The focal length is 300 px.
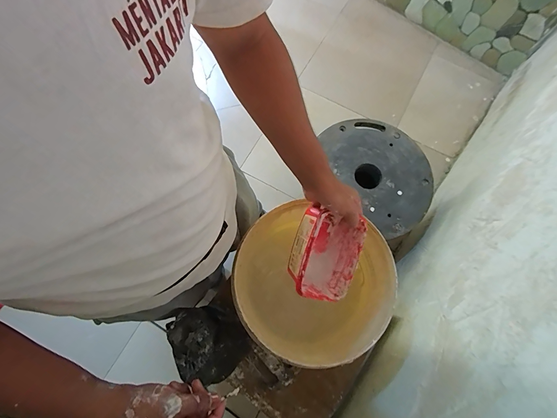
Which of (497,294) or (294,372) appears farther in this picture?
(294,372)

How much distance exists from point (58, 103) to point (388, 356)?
0.874 m

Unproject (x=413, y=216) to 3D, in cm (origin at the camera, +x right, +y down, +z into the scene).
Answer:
(49.0, 2.6, 108.9)

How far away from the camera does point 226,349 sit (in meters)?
0.722

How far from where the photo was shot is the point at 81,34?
151mm

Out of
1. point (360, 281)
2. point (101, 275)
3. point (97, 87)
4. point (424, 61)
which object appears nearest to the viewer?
point (97, 87)

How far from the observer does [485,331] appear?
1.771ft

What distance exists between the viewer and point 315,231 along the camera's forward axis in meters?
0.498

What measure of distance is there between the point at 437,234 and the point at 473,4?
1375mm

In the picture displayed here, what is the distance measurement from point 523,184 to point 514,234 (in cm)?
18.4

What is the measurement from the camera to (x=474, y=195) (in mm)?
981

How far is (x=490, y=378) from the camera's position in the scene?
46.0cm

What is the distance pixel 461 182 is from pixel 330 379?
864mm

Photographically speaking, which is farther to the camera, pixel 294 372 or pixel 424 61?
pixel 424 61

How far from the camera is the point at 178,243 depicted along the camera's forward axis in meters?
0.326

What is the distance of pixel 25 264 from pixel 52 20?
16.8 centimetres

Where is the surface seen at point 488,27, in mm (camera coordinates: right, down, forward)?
(1151, -994, 1640)

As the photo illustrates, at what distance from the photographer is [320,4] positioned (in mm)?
1925

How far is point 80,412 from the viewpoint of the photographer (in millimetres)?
298

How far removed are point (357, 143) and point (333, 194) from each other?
2.580ft

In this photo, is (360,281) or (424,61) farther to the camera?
(424,61)

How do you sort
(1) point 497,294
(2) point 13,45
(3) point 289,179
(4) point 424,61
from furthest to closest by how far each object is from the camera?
(4) point 424,61
(3) point 289,179
(1) point 497,294
(2) point 13,45

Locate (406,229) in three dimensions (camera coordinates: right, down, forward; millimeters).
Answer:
(459, 72, 1072)
